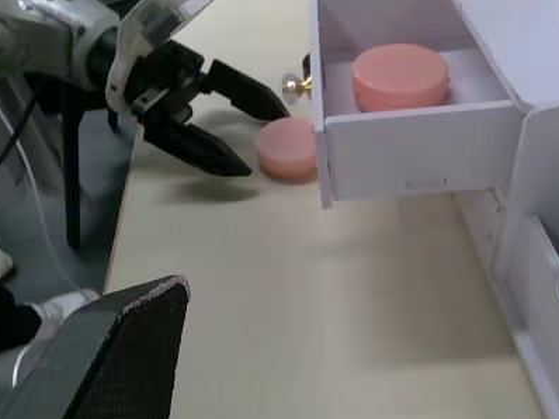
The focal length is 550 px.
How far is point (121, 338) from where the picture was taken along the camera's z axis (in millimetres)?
74

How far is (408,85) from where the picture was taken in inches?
11.59

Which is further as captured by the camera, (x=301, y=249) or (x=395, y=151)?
(x=301, y=249)

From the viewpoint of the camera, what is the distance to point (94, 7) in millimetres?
423

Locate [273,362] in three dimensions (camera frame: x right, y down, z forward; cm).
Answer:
(-0.3, 8.1, 29.2)

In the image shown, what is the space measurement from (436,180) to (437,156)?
0.044ft

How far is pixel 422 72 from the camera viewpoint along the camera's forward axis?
0.301m

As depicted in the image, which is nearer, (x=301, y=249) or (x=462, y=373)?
(x=462, y=373)

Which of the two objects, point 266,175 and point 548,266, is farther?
point 266,175

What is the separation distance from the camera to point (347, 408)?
266 millimetres

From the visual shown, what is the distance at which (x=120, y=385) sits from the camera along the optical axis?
0.071 metres

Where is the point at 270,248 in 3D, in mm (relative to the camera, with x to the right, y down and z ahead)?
(-5, 25, 353)

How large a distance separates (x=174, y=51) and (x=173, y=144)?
0.066 m

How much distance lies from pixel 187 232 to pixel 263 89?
0.444ft

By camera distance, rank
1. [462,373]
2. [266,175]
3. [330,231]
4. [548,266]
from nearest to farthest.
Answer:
[548,266]
[462,373]
[330,231]
[266,175]

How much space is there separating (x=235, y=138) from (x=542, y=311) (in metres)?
0.275

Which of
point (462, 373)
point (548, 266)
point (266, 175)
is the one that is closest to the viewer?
point (548, 266)

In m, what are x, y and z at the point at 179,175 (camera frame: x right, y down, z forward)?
(-0.074, -0.025, 0.423)

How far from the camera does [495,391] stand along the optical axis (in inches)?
10.21

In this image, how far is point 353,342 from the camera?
0.960 ft

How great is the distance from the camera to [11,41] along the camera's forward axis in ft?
1.333

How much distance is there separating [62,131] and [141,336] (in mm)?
1293

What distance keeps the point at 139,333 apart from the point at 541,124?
198 mm
